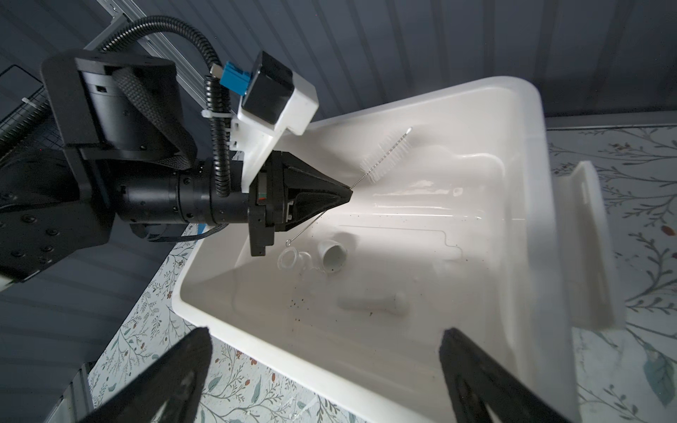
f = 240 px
Let me know whether the small cup @ (332, 251) exceeds 10 cm in width. Return JSON.
Answer: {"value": false}
How far back from the lens is the small cup @ (332, 251) in centimeters? Return JSON.
Answer: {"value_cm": 35.5}
